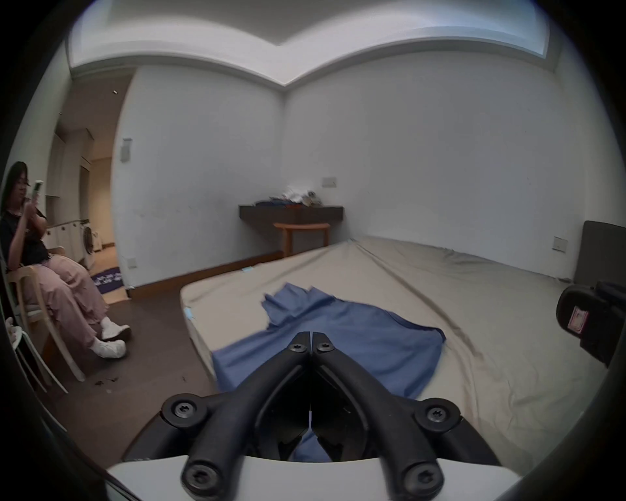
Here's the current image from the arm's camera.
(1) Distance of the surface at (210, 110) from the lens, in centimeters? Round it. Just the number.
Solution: 136
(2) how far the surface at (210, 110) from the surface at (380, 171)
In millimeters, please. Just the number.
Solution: 1817
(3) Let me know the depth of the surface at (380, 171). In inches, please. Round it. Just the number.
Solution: 56
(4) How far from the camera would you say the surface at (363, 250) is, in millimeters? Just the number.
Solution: 1128
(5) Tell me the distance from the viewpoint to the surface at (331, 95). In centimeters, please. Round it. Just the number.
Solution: 154
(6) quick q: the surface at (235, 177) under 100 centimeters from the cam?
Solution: No.
